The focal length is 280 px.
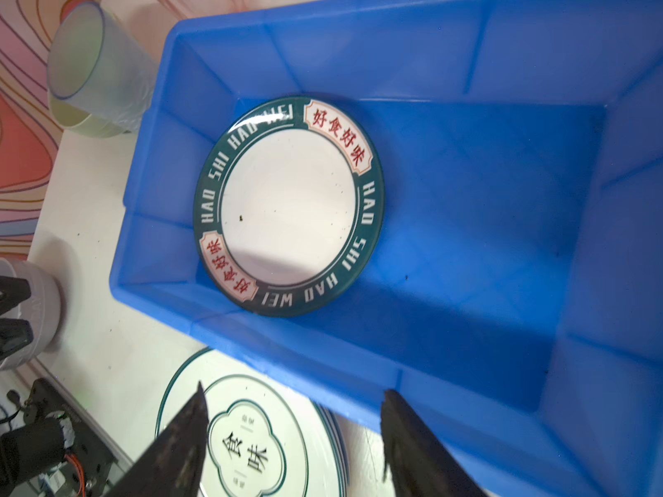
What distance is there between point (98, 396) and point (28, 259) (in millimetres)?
294

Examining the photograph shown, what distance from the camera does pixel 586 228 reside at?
0.220 metres

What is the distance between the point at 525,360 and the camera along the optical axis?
225 mm

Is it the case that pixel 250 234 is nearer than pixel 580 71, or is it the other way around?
pixel 580 71

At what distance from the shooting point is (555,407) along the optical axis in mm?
210

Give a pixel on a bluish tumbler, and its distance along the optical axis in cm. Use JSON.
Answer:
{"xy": [102, 81], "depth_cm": 21.3}

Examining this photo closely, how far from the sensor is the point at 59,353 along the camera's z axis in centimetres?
38.4

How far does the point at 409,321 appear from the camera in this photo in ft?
0.807

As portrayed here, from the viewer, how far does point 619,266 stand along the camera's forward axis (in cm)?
18.5

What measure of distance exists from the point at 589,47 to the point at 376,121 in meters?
0.138

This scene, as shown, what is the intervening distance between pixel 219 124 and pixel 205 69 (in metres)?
0.050

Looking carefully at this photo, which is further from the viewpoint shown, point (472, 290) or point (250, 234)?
point (250, 234)

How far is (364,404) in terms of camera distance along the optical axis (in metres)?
0.166

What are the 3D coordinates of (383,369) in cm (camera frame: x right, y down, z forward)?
(3.9, 8.9, 22.7)

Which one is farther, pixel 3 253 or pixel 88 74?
pixel 3 253

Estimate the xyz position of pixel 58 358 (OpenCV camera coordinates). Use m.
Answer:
(-0.426, 0.161, 0.383)

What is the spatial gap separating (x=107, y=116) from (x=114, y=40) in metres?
0.062

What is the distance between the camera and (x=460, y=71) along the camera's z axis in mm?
219
